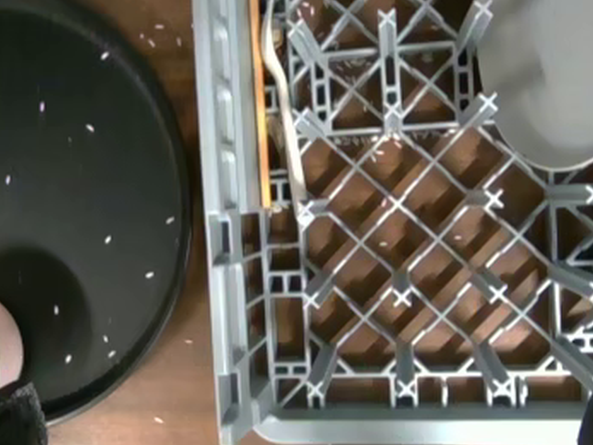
camera-to-spot at pixel (446, 322) distance = 40.2 cm
the spot at pixel (229, 142) compared to the spot at pixel (86, 125), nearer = the spot at pixel (229, 142)
depth at the spot at pixel (339, 172) = 41.0 cm
the spot at pixel (491, 257) compared to the spot at pixel (552, 38), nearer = the spot at pixel (552, 38)
the spot at pixel (457, 91) camera depth = 38.7 cm
